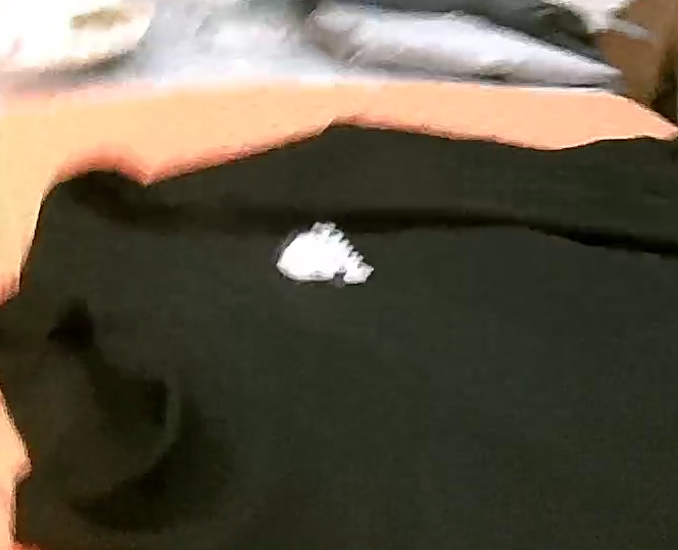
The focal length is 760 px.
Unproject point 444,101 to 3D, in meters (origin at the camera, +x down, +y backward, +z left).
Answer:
(-0.160, -0.683, -0.091)

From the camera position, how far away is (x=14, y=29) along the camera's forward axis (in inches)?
22.55

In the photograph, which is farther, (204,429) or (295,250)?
(295,250)

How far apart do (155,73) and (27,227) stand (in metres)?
0.31

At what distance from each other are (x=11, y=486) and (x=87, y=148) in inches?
12.06

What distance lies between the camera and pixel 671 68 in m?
1.25

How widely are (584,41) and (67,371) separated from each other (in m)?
0.75

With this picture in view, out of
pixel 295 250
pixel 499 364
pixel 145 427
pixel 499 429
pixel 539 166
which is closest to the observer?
pixel 145 427

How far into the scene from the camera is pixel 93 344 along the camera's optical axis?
11.41 inches

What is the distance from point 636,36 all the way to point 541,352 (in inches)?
46.78

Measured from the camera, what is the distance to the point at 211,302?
1.100 feet

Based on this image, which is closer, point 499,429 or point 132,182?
point 499,429

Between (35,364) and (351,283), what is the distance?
0.508 feet

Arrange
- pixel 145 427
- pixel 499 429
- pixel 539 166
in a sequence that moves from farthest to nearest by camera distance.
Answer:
pixel 539 166
pixel 499 429
pixel 145 427

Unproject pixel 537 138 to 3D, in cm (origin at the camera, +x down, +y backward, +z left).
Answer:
(-12.0, -63.3, -16.4)

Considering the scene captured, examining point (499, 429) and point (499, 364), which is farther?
point (499, 364)

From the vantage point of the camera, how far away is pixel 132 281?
33.7 centimetres

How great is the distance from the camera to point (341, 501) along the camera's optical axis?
0.24m

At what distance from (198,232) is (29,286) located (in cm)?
10.1

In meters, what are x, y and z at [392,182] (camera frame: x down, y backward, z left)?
(-0.055, -0.446, -0.030)

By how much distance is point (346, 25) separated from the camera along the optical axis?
2.470ft

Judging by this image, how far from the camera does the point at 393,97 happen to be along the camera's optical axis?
0.67 meters

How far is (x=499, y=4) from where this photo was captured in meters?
0.85
